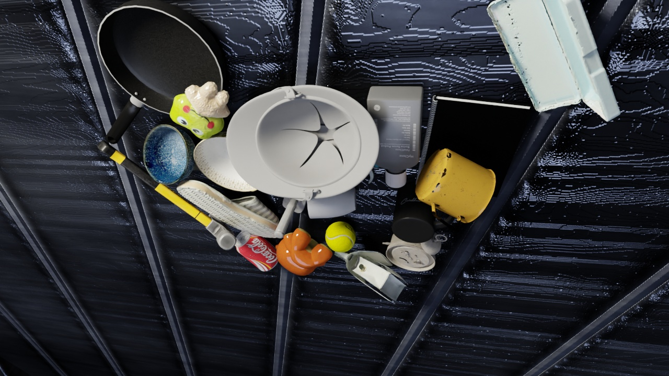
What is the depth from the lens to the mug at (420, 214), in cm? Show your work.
Edges: (398, 189), (433, 237)
Real span across the line of sight ≈ 11.1 cm
Span in the image = √((433 - 398)² + (237 - 189)²) = 59 px
Focal length ≈ 480 px
Distance = focal length · real span / span in the image = 480 · 11.1 / 59 = 90.3 cm
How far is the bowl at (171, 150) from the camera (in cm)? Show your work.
Edges: (168, 124), (168, 185)
Real span across the line of sight ≈ 11.8 cm
Span in the image = 185 - 124 = 61 px
Distance = focal length · real span / span in the image = 480 · 11.8 / 61 = 92.9 cm
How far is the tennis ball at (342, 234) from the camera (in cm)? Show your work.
Edges: (340, 221), (340, 252)
Real span across the line of sight ≈ 6.7 cm
Span in the image = 252 - 221 = 31 px
Distance = focal length · real span / span in the image = 480 · 6.7 / 31 = 103.7 cm
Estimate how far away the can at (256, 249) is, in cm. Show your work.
Edges: (238, 234), (276, 264)
Real span across the line of sight ≈ 11.7 cm
Span in the image = √((276 - 238)² + (264 - 234)²) = 48 px
Distance = focal length · real span / span in the image = 480 · 11.7 / 48 = 117.0 cm
